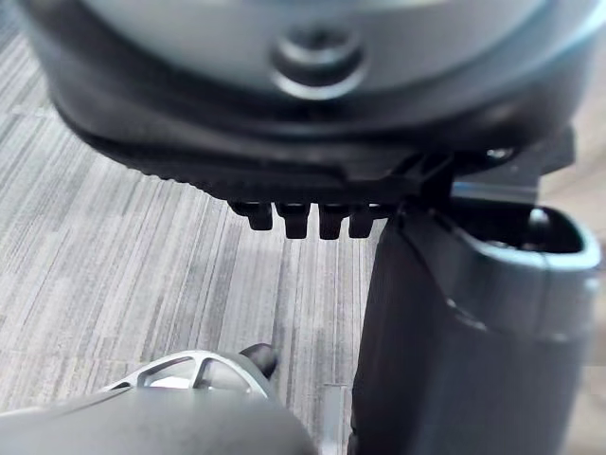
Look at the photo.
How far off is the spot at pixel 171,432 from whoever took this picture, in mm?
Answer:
Maybe 109 mm.
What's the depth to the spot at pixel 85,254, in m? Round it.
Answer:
I'd say 0.61 m.
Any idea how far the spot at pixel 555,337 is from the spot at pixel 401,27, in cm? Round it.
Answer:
Roughly 5 cm in a straight line.
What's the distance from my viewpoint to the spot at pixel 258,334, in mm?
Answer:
580 mm, roughly.
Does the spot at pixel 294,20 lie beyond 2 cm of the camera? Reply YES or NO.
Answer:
YES
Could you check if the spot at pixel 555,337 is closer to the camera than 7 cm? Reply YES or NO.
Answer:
YES
